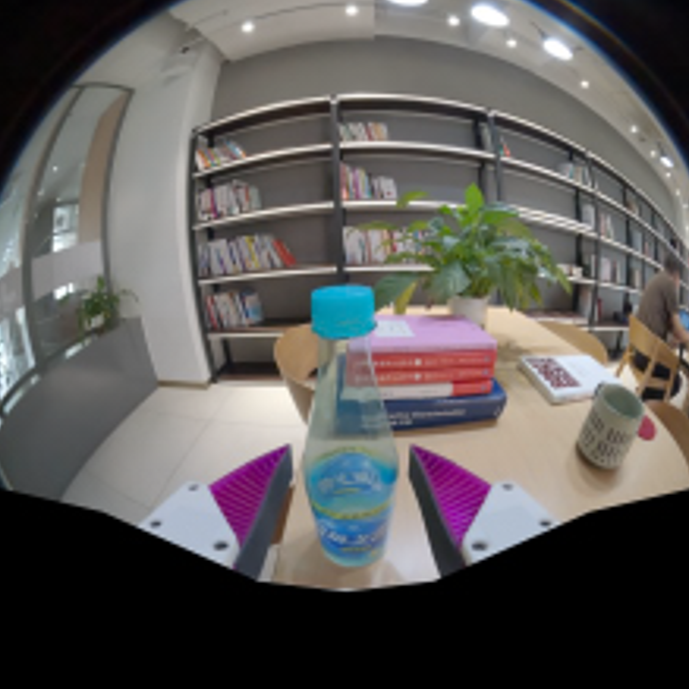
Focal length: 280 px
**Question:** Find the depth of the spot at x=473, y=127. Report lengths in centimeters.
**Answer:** Close to 141.5 cm.

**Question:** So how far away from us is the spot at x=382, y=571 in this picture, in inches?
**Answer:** Close to 6.9 in.

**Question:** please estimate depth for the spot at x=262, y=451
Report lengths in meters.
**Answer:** 1.332 m or so.

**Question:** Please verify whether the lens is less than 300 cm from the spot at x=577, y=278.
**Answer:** Yep

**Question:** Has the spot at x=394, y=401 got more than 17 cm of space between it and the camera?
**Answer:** Yep

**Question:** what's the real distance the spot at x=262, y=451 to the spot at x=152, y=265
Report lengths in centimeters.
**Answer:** Best guess: 155.5 cm.

